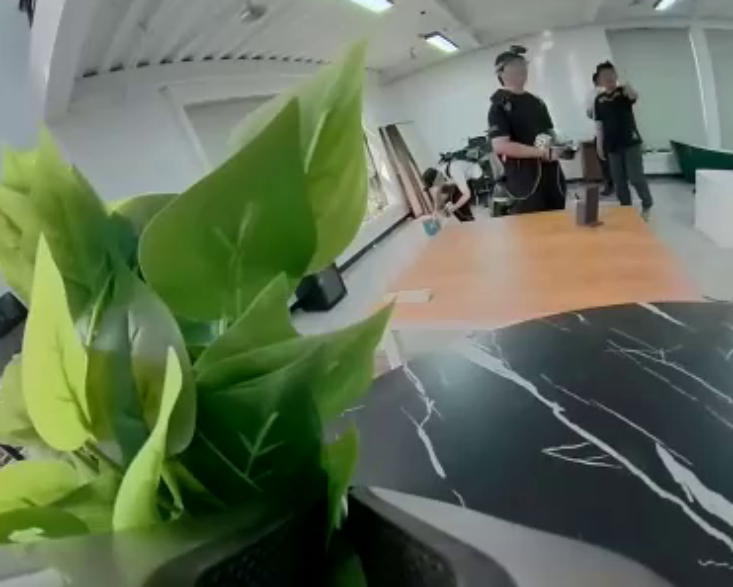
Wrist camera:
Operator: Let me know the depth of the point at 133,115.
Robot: Depth: 1987 mm.
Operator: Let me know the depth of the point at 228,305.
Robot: Depth: 105 mm.
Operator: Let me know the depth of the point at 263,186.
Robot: Depth: 108 mm.
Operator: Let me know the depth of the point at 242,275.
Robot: Depth: 107 mm.
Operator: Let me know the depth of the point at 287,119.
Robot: Depth: 110 mm.
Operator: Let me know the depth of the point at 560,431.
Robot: Depth: 253 mm.
